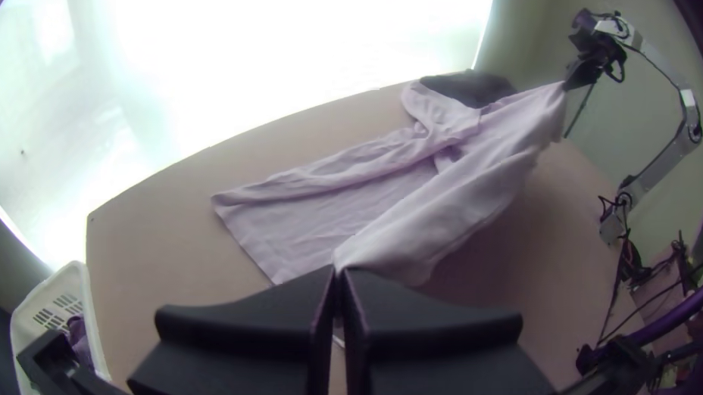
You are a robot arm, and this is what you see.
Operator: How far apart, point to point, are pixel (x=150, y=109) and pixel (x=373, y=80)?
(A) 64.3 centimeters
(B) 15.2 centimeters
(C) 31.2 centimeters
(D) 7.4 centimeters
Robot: A
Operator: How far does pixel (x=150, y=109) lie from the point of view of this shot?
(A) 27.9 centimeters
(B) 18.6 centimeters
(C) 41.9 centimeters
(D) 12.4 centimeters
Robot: C
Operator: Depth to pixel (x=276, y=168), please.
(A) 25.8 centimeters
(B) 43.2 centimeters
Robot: B
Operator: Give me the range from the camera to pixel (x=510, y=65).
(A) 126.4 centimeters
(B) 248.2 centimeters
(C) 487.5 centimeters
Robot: A
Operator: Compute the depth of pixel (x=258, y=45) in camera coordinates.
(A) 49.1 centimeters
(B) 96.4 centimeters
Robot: A
